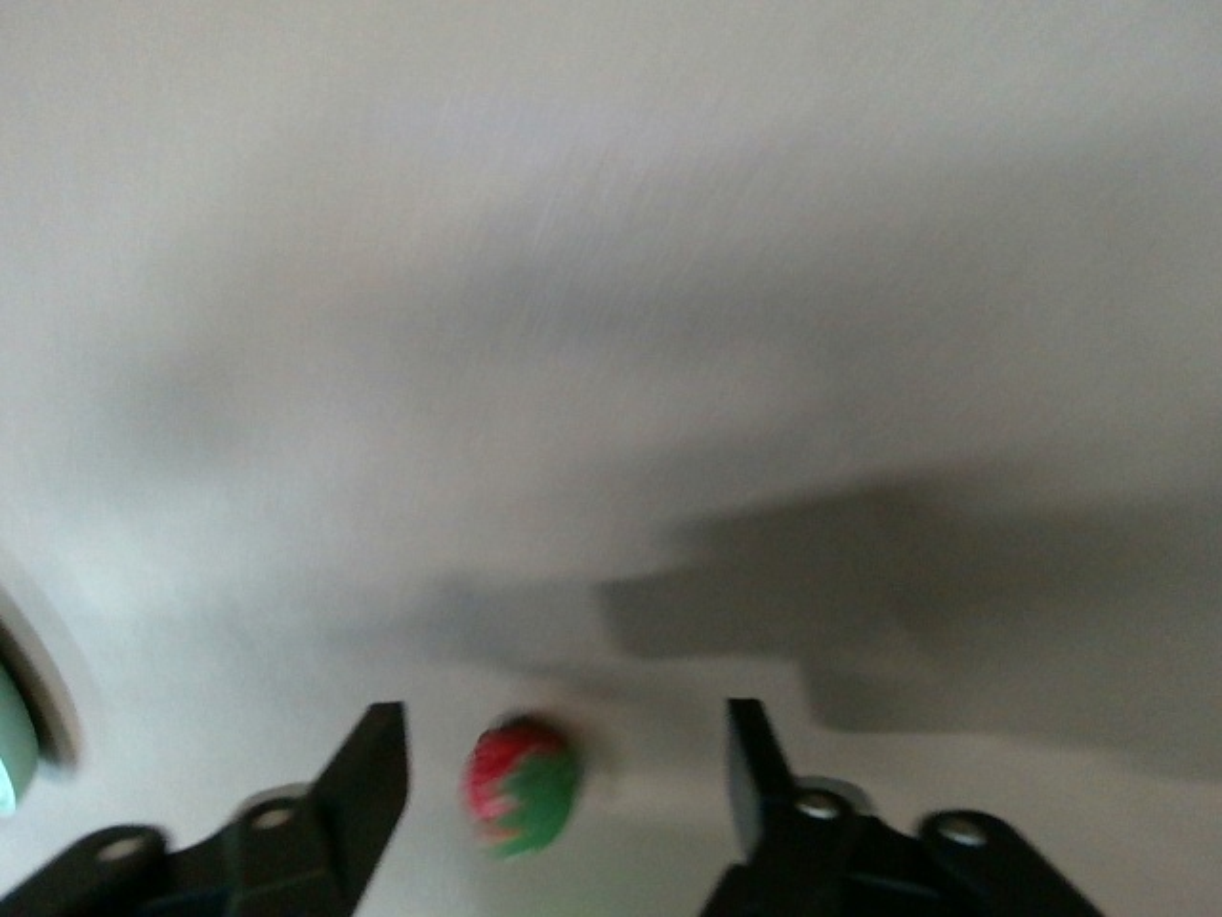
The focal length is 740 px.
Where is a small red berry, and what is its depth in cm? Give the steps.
Position in the image: (520, 780)
Endpoints: (496, 724), (553, 838)
Size in the image = √((553 - 496)² + (838 - 724)²) = 127 px
Physical size ≈ 3.4 cm
Depth = focal length × physical size / size in the image = 740 × 3.4 / 127 = 19.8 cm
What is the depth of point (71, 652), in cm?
33.8
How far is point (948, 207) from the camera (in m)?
0.114
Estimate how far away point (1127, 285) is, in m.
0.107
